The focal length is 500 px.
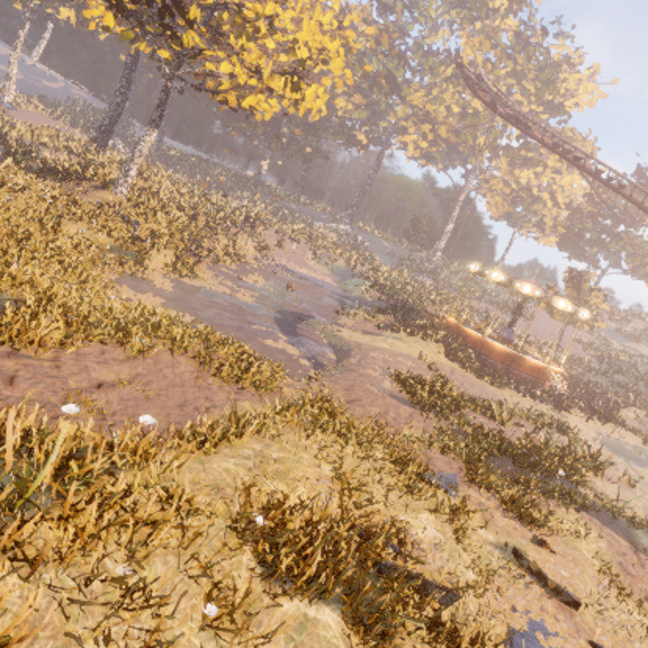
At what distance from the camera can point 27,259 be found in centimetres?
1367

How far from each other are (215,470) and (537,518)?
6.72 meters

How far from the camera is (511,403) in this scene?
62.3ft

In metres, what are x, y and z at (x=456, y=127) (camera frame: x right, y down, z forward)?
(17.58, -25.90, 62.80)

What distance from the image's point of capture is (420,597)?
21.3 feet

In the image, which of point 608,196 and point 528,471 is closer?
point 528,471

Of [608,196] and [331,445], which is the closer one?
[331,445]

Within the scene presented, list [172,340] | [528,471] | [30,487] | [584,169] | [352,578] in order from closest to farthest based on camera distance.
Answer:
1. [30,487]
2. [352,578]
3. [172,340]
4. [528,471]
5. [584,169]

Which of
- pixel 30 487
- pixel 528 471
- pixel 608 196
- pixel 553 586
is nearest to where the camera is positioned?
pixel 30 487

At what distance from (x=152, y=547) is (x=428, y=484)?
5.84 meters

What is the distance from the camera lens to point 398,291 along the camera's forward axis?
37842 millimetres

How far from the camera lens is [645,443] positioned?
24.2 meters

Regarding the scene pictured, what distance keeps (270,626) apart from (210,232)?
1137 inches

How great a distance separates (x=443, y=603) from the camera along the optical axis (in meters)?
6.86

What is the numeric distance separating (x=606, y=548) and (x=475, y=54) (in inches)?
2521

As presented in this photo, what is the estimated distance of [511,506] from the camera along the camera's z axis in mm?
9632

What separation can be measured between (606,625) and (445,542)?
2.81m

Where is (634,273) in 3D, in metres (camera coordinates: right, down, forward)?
(37.58, -6.16, 56.76)

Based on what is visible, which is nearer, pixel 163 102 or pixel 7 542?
pixel 7 542

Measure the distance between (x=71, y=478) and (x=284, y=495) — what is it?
2479 millimetres

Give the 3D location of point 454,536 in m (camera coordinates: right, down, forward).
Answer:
(2.18, 3.43, 8.26)

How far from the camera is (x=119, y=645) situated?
14.6ft

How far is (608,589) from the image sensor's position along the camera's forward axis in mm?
8090
